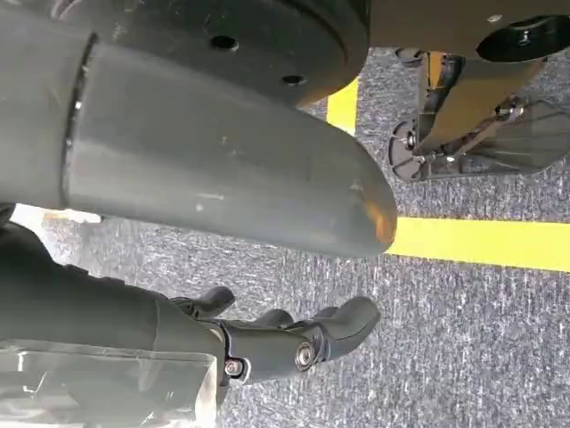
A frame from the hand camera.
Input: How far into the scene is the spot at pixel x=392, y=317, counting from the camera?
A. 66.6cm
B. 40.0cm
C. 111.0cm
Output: A
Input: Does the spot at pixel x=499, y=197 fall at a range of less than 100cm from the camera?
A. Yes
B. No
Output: A
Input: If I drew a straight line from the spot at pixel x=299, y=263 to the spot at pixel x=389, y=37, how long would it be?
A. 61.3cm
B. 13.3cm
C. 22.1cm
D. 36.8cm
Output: A
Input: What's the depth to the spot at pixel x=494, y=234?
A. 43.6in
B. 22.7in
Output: B
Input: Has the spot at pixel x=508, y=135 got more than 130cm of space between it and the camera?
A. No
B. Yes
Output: A
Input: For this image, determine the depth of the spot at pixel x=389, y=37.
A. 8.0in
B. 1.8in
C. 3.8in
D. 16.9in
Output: A
